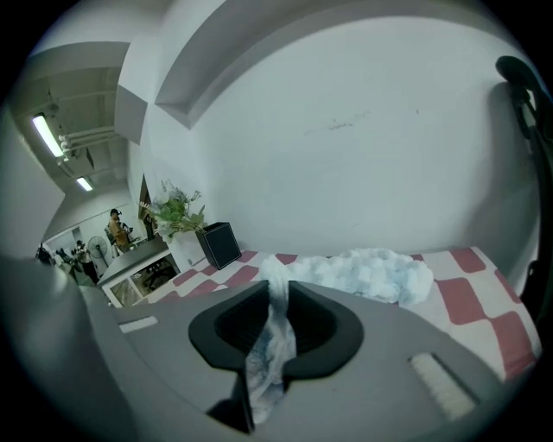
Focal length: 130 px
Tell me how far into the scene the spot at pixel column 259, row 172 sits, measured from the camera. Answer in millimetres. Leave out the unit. 373
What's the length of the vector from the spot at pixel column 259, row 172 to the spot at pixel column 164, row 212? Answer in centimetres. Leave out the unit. 28.9
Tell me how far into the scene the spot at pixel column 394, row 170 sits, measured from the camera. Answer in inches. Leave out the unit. 8.2
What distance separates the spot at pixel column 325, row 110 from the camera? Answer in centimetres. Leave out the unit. 23.2
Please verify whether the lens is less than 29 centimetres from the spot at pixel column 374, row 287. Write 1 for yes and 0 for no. 1
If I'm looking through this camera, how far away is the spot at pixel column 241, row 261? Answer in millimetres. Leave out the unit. 373
